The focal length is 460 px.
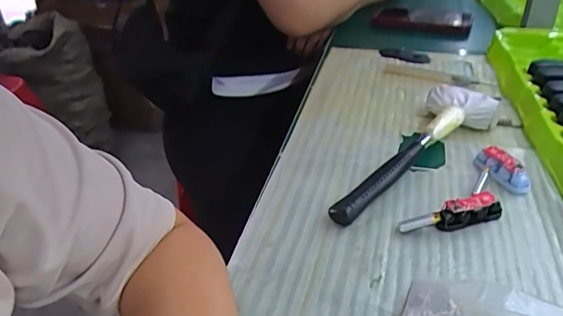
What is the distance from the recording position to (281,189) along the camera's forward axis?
445mm

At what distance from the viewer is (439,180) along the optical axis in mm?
448

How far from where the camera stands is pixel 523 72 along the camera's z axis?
1.865 feet

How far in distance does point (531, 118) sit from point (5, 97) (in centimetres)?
48.2

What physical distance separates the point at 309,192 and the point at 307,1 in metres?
0.377

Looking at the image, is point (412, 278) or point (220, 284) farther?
point (412, 278)

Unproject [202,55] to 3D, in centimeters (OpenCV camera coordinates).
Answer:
(-14.2, -18.3, 83.0)

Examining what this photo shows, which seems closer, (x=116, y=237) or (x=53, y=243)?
(x=53, y=243)

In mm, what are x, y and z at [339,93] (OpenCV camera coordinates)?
(77, -85, 612)

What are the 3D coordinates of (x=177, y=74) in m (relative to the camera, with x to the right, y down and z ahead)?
(-0.187, -0.150, 0.835)

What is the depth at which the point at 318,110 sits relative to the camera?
23.58 inches

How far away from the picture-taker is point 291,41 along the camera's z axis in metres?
0.829

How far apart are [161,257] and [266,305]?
0.295 ft

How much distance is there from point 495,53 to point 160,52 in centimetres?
54.9

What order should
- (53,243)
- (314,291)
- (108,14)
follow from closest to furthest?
(53,243) < (314,291) < (108,14)

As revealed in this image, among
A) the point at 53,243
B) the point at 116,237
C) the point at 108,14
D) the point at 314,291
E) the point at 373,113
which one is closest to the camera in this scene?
the point at 53,243

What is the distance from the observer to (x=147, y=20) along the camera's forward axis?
0.823 meters

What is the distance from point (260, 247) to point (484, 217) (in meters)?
0.193

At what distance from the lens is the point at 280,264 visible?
35.9cm

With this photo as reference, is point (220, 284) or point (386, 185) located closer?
point (220, 284)

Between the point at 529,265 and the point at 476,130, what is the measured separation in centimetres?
19.6

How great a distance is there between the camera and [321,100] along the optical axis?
0.616 meters

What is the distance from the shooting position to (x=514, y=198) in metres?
0.421
